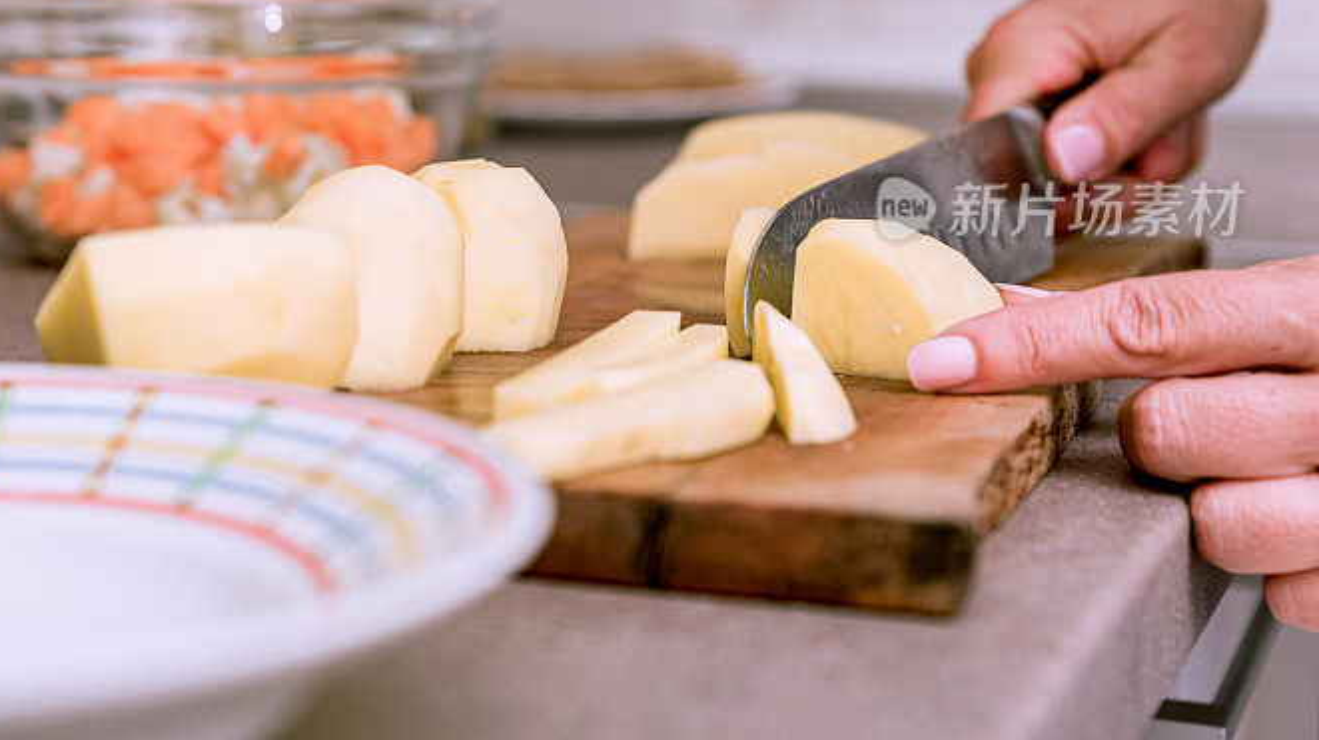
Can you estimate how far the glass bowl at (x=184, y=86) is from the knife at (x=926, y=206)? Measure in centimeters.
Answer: 29.4 cm.
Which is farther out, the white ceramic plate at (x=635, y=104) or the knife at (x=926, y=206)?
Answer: The white ceramic plate.
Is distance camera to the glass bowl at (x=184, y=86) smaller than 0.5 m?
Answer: Nope.
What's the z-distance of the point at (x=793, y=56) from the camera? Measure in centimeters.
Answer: 206.4 cm.
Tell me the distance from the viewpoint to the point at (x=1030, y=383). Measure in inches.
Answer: 36.5 in.
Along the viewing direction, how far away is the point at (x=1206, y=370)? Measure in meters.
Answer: 0.933 m.
